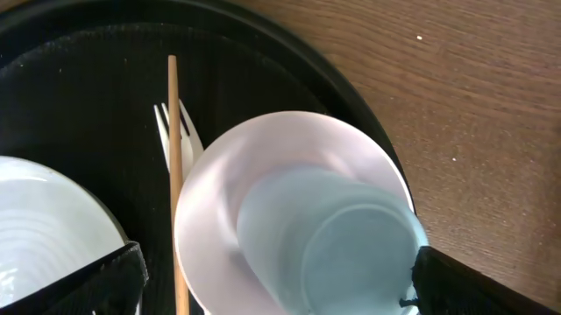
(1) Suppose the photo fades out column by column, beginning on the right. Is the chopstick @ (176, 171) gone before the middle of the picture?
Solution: No
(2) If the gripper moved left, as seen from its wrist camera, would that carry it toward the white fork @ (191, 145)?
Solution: Yes
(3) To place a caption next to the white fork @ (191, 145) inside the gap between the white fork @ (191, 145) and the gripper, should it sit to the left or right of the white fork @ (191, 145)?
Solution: Right
